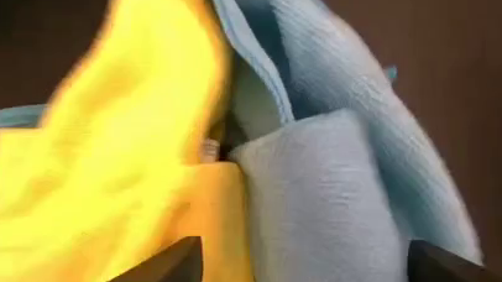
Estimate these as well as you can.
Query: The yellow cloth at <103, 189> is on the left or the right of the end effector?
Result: left
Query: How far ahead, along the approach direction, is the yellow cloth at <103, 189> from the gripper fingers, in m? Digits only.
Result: 0.014
